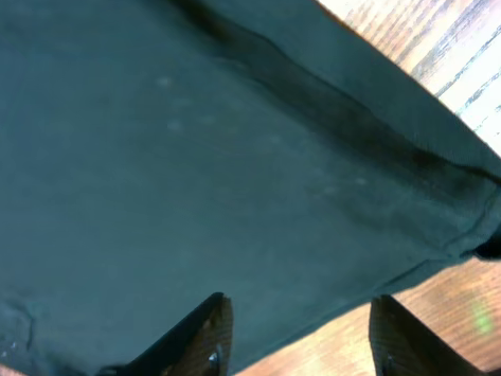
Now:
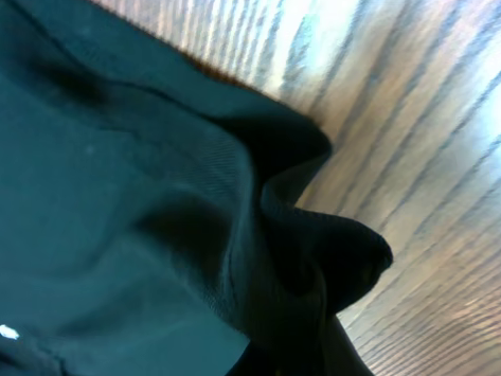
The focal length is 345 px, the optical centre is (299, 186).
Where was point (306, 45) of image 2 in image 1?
[424, 71]
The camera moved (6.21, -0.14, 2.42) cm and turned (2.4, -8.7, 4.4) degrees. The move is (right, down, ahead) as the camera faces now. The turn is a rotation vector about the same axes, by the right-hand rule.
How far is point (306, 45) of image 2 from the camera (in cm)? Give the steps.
In image 1: (424, 71)
Lens distortion: small
Without the rotation = (424, 71) rotated by (-2.4, 8.7, -4.4) degrees = (475, 68)
Parallax in x = 475 - 306 = 169 px
Pixels from centre = 475 - 299 = 176 px
Depth = (focal length * move right - pixels from centre * move ahead) / parallax = (345 * 6.21 - 176 * 2.42) / 169 = (2142.45 - 425.92) / 169 = 1716.53 / 169 = 10.2 cm
